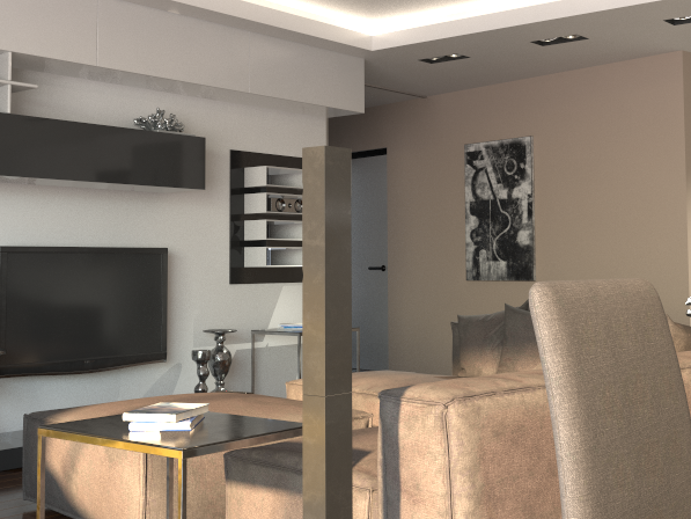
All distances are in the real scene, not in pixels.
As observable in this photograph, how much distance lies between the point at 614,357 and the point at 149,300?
508 cm

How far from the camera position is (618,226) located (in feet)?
24.5

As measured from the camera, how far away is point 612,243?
7.50 metres

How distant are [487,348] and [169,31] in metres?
2.69

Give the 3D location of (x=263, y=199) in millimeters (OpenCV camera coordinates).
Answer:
(-547, -403, 6873)

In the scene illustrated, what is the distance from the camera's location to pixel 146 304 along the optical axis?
623cm

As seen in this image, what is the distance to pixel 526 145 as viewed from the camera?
8115 millimetres

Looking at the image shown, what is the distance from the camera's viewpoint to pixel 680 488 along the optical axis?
4.92ft

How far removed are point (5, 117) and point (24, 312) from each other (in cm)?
107

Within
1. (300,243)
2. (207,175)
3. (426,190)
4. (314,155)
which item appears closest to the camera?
(314,155)

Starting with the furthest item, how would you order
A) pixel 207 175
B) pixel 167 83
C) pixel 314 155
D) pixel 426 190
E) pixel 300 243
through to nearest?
pixel 426 190
pixel 300 243
pixel 207 175
pixel 167 83
pixel 314 155

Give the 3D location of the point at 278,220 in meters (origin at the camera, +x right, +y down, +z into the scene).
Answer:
(-0.45, -0.27, 6.94)

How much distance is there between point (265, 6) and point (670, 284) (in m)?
3.41

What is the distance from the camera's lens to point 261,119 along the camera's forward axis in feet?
23.4

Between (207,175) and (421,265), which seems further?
(421,265)

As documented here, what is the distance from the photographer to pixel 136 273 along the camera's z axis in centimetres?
617

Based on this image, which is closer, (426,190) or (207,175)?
(207,175)

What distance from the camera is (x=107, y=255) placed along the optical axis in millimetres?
6021

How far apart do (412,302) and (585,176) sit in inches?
86.9

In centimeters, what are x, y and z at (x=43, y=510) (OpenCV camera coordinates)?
(-81, 67, 286)

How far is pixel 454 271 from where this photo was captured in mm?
8801

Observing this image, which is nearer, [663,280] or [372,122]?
[663,280]

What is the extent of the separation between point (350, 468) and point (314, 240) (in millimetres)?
543
